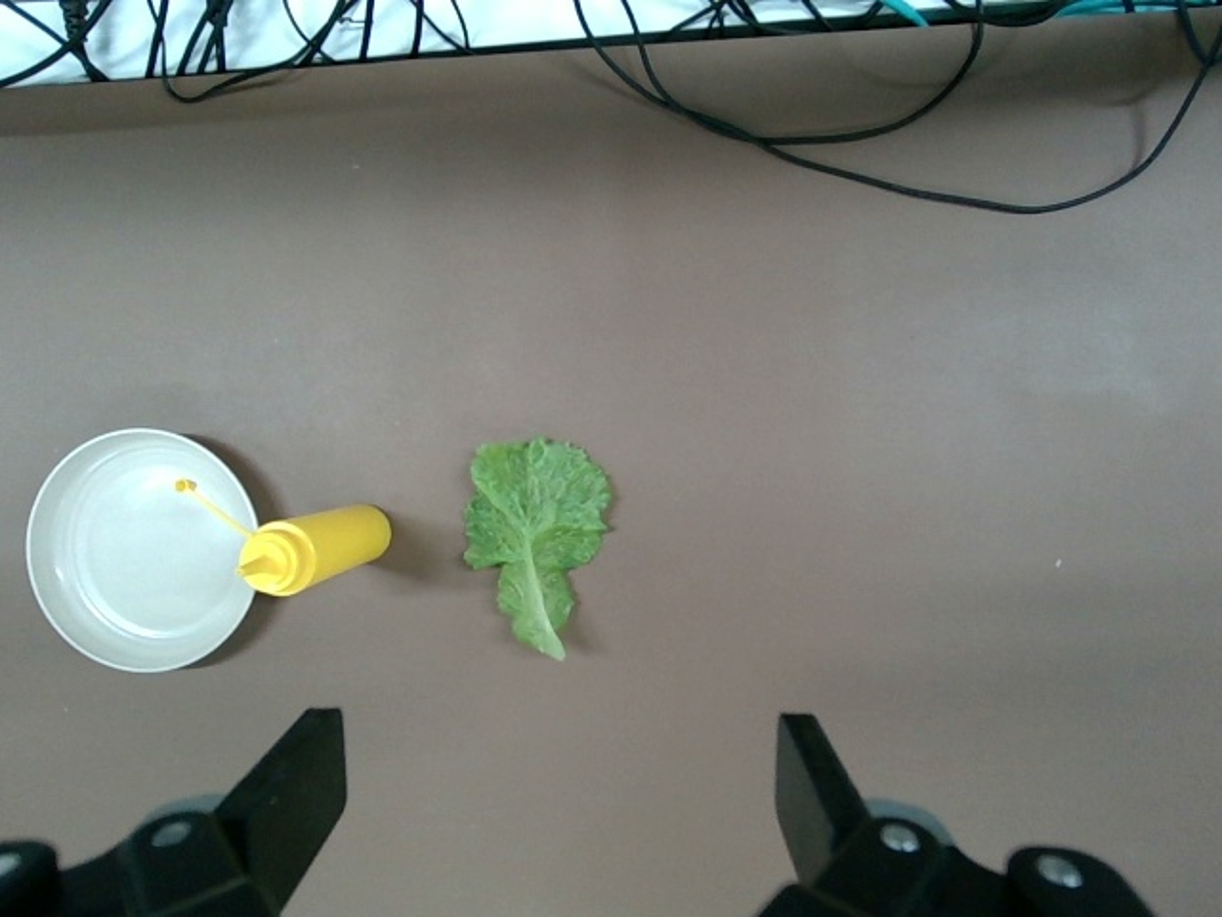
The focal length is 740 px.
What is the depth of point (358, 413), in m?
0.602
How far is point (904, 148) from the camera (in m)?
0.566
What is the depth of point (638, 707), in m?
0.591
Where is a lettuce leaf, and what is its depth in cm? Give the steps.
Pixel: (537, 526)
Opposite edges: (520, 640), (547, 439)
Apparent size = sqrt((547 - 520)^2 + (640 - 439)^2) = 203 px
True size: about 15.7 cm
Depth = focal length * true size / apparent size = 740 * 15.7 / 203 = 57.2 cm
